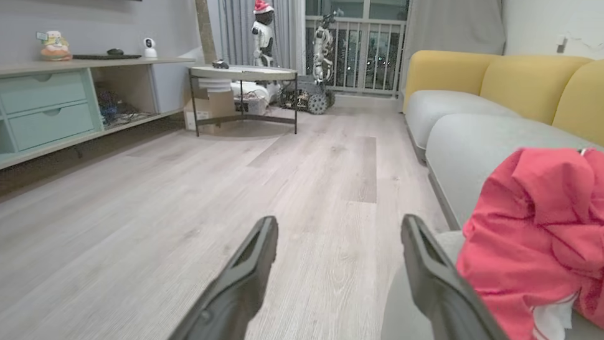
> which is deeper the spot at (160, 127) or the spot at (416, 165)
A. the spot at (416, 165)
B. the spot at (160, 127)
B
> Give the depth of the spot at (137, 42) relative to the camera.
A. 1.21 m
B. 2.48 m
B
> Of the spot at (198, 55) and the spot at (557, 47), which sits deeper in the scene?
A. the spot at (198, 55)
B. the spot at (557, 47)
A
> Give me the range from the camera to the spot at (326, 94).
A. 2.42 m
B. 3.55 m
B
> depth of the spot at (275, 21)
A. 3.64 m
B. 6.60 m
A
